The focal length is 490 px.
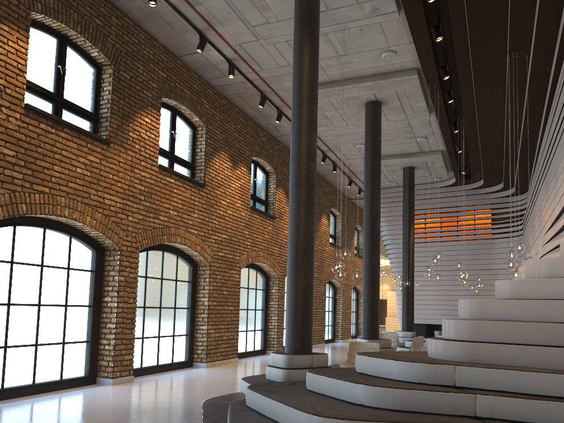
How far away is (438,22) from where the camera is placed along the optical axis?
8.42 meters

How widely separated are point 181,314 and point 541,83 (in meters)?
8.08

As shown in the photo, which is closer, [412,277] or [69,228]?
[69,228]

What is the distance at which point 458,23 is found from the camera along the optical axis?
27.3ft

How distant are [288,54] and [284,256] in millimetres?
6400

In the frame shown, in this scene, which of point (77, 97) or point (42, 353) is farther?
point (77, 97)

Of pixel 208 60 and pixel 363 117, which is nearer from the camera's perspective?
pixel 208 60

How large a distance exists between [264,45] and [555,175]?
18.1 ft

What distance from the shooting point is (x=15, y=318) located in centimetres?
657

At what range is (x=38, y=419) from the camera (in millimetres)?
5202

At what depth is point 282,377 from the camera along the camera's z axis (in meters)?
6.13

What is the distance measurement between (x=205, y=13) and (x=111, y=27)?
60.5 inches

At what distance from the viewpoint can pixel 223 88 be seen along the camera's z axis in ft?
37.0

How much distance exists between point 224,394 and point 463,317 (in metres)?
4.16

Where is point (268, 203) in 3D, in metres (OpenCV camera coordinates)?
(-0.40, -0.21, 14.17)

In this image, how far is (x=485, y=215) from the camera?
19.0 meters

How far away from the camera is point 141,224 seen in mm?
8613

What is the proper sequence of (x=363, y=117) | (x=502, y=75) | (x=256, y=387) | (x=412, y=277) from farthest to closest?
(x=412, y=277) → (x=363, y=117) → (x=502, y=75) → (x=256, y=387)

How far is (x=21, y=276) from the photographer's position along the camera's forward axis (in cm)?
672

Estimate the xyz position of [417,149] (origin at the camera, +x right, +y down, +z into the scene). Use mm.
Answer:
(4036, -1821, 14984)

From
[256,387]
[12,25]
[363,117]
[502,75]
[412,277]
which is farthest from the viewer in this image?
[412,277]

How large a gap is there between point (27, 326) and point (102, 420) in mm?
2253

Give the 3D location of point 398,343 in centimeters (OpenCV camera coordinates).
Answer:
(320, 364, 1328)
